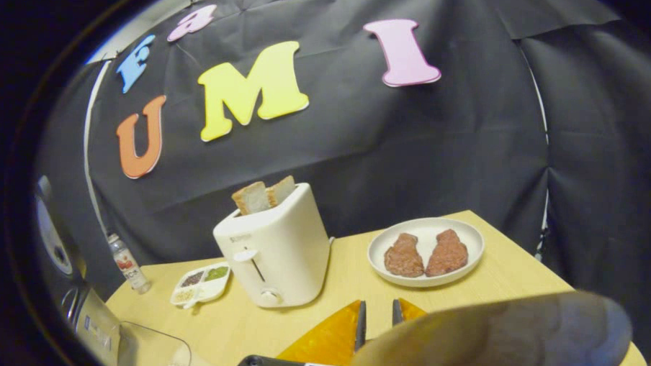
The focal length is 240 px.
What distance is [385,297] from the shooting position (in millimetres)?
281

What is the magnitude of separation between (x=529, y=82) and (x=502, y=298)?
0.774 m

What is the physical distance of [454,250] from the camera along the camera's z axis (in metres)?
0.314

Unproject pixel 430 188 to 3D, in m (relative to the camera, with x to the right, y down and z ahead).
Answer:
(0.290, 0.011, 0.594)

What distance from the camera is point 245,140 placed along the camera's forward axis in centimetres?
65.2

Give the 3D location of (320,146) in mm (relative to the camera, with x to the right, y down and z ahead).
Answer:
(-17, -113, 623)

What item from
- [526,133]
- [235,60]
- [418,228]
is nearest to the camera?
[418,228]

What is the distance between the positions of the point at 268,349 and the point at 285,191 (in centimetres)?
28.3

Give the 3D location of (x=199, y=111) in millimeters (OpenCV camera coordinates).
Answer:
(-433, -282, 656)

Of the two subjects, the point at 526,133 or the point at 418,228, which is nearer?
the point at 418,228

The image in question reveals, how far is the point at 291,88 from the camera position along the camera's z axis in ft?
2.066

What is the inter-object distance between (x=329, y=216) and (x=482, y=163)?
18.86 inches

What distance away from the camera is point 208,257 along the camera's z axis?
696 millimetres

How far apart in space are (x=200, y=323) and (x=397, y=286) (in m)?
0.357

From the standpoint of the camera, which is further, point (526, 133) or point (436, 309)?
point (526, 133)

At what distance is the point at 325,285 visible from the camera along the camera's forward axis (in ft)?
1.147

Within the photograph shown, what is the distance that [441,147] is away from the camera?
573 mm

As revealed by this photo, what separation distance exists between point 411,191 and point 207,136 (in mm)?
654

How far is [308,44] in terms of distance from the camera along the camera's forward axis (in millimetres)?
614

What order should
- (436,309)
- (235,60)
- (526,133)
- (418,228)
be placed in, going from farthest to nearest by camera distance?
1. (235,60)
2. (526,133)
3. (418,228)
4. (436,309)

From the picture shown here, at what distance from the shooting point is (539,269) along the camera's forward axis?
0.658 ft

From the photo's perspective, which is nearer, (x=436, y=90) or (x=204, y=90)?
(x=436, y=90)

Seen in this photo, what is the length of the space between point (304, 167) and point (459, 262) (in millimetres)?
471
